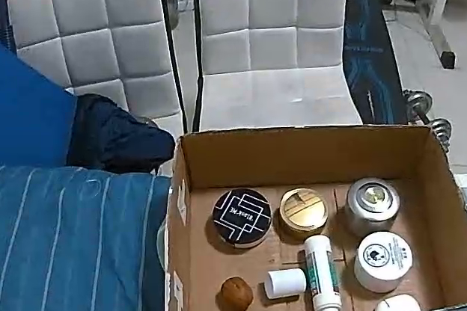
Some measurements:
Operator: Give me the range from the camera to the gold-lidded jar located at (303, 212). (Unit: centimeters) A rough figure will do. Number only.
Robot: 58
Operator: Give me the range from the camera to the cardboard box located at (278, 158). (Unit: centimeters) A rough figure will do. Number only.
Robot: 59
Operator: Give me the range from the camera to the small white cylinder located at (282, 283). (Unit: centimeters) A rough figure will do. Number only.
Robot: 52
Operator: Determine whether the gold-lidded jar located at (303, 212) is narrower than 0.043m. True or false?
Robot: false
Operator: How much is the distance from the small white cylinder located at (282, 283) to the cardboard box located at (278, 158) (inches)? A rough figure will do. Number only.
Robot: 6
